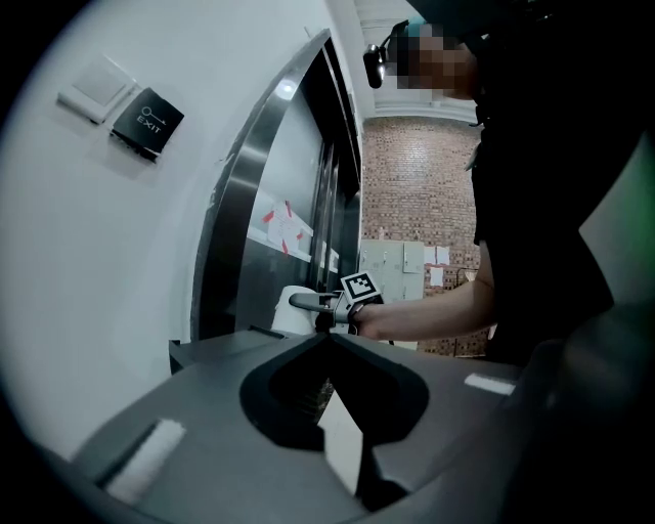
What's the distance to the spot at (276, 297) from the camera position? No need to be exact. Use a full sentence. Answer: From where the picture was taken, the spot at (276, 297) is about 49 centimetres away.
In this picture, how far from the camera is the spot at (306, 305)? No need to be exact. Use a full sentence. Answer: The estimated depth of the spot at (306, 305) from the camera is 27 centimetres.
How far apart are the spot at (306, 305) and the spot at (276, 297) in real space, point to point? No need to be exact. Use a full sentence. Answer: The Euclidean distance from the spot at (306, 305) to the spot at (276, 297) measures 25 centimetres.
